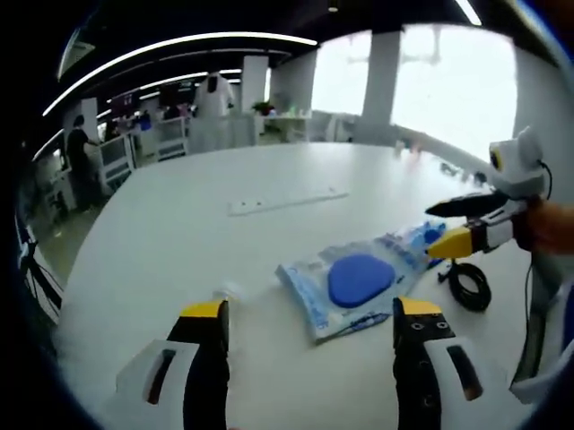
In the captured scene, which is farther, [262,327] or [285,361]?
[262,327]

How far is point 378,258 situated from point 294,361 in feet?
0.641

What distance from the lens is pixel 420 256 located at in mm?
270

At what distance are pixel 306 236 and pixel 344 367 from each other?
8.83 inches

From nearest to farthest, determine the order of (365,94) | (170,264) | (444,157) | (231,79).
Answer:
(170,264), (444,157), (365,94), (231,79)

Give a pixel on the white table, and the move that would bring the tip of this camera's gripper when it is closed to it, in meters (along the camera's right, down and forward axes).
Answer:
(179, 224), offset (-0.255, -0.045, 0.205)

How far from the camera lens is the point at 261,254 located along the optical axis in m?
0.289

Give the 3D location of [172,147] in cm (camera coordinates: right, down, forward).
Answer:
(-176.1, -98.3, 192.8)

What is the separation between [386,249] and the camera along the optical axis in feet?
0.982

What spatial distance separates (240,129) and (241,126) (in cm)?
1.9

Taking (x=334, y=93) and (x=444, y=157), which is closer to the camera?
(x=444, y=157)

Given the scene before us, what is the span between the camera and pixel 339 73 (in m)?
2.833

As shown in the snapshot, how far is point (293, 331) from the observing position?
7.58 inches

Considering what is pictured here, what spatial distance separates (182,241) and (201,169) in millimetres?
389

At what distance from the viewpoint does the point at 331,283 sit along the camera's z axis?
0.777 feet

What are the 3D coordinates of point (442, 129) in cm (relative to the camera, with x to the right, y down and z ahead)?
(167.5, -113.1, 168.8)

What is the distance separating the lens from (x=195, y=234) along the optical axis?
0.311m

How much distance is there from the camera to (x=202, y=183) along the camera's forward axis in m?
0.489
